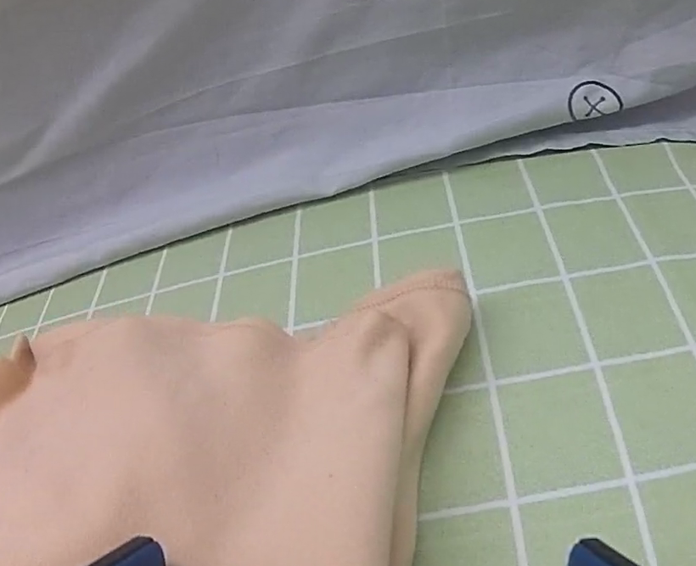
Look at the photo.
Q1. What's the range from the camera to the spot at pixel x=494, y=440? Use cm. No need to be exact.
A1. 20cm.

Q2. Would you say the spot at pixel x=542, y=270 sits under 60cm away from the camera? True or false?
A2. True.

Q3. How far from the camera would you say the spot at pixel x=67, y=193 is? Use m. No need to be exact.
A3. 0.35m.

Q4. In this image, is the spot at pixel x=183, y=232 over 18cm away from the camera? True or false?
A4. True.

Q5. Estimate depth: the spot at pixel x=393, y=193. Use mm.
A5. 315mm.

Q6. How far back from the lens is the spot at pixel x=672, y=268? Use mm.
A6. 233mm.

